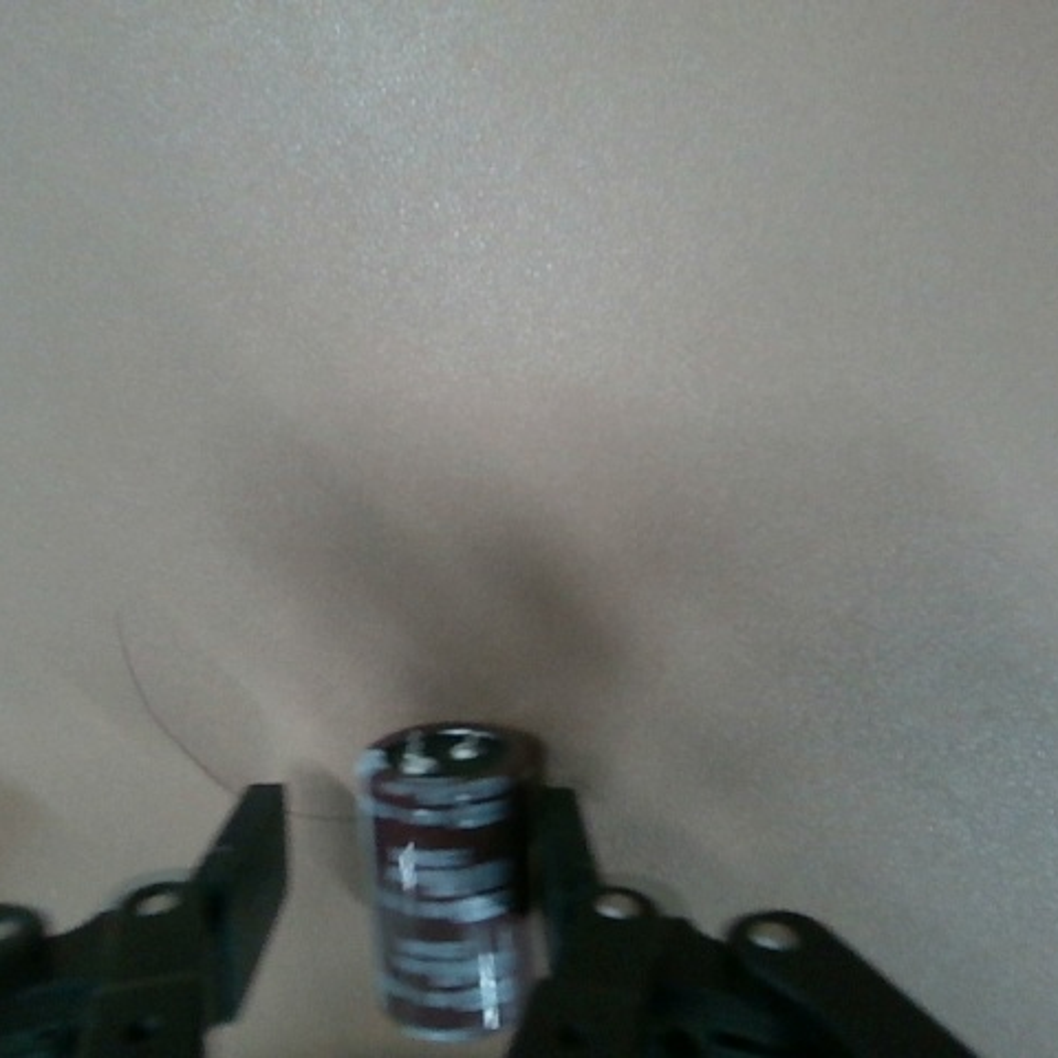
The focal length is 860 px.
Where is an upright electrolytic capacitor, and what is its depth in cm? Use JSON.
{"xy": [448, 876], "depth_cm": 13.6}
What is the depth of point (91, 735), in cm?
17.4
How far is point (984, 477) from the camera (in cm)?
14.1
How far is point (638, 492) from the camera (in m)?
0.15
